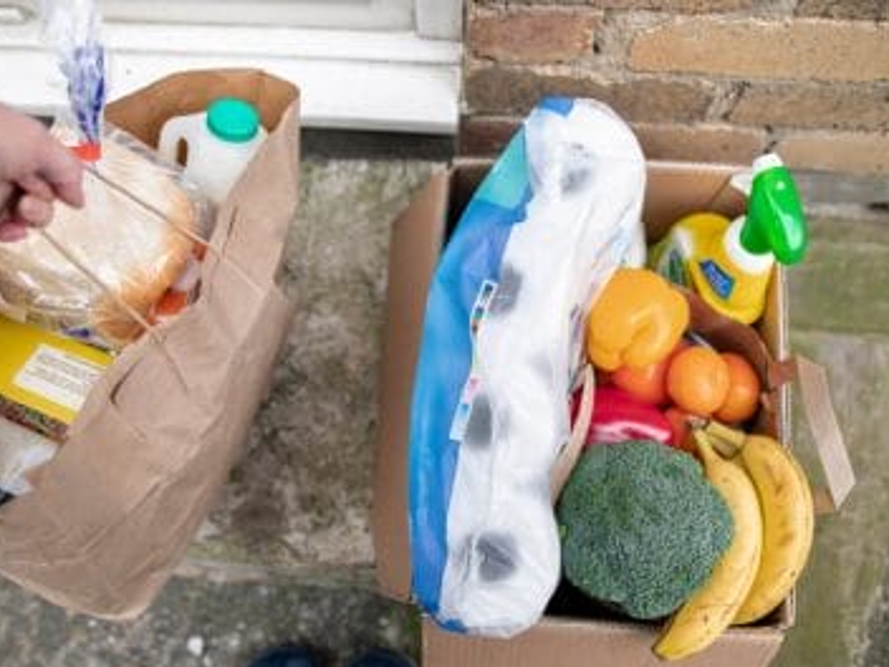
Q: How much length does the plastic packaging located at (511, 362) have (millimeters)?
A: 386
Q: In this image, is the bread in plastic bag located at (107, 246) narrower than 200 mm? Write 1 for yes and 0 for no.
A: 1
